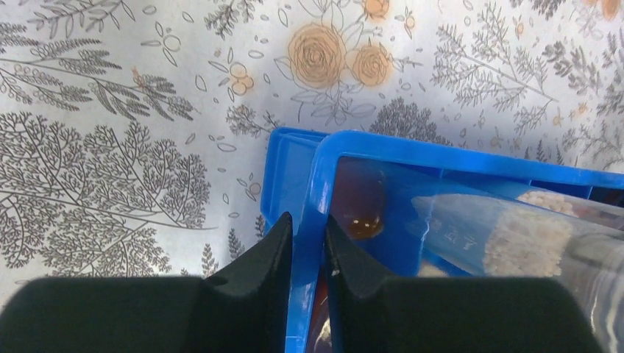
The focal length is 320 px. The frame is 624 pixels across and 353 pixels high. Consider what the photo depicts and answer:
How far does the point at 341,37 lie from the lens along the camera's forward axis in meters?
0.204

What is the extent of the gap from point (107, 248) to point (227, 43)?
0.441 ft

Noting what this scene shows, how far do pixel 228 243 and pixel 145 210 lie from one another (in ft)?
0.175

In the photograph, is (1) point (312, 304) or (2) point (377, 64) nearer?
(1) point (312, 304)

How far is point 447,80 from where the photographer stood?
9.73 inches

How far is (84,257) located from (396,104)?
0.220 m

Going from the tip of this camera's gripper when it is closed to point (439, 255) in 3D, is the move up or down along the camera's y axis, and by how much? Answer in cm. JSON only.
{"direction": "down", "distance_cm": 2.7}

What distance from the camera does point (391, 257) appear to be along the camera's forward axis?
0.701ft

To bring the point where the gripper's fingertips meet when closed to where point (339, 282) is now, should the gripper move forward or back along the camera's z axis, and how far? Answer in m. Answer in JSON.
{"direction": "back", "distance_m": 0.070}

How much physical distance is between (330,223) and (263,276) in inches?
2.14

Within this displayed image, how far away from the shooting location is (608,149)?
1.193 feet

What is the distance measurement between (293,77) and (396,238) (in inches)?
4.86

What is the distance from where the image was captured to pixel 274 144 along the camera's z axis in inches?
7.70

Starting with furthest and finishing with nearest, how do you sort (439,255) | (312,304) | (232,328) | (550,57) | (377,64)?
(550,57) → (377,64) → (439,255) → (312,304) → (232,328)

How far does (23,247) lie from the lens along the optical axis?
16.1 cm

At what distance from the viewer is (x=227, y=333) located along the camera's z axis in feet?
0.161

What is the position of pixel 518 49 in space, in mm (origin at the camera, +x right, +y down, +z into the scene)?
(178, -113, 271)

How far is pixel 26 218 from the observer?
159 mm

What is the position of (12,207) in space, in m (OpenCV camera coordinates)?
(-0.150, 0.014, 0.155)

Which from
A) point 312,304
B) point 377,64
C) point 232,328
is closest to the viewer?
point 232,328

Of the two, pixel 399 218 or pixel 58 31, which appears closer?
pixel 58 31

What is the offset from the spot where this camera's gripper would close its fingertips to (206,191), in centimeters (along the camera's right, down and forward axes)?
(-6.3, -1.2, 4.2)

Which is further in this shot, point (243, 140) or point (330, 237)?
point (243, 140)

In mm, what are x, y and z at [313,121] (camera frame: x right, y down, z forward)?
(0, -39, 210)

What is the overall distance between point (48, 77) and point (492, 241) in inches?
9.31

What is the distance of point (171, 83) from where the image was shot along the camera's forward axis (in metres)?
0.171

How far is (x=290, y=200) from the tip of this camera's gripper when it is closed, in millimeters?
31
